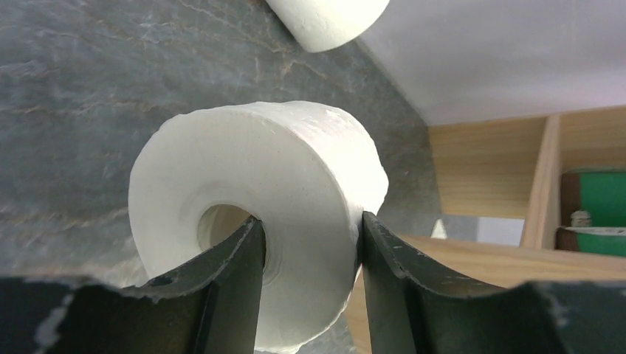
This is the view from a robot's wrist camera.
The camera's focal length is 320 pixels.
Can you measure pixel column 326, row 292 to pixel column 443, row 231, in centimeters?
64.8 cm

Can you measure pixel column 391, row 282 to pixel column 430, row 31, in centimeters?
45.4 cm

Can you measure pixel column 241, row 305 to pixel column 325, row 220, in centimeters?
4.7 cm

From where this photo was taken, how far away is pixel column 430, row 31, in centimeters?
44.7 cm

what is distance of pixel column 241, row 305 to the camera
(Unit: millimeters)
86 mm

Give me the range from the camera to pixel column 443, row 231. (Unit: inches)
28.0 in

